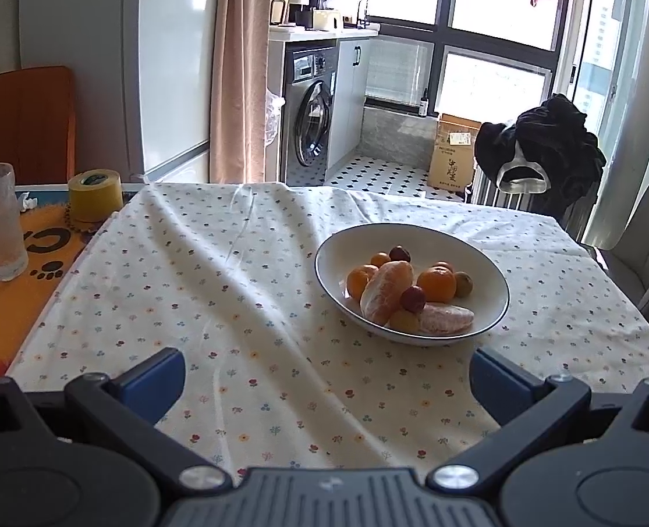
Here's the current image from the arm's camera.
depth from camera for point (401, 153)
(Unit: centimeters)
About 296.0 cm from the camera.
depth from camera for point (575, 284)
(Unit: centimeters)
About 51.3 cm from the camera.
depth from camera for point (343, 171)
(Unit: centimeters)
About 271.7 cm from the camera.
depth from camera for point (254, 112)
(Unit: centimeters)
About 137.8 cm from the camera.
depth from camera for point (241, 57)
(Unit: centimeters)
About 121.2 cm from the camera.
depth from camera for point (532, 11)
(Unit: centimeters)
About 221.1 cm from the camera.
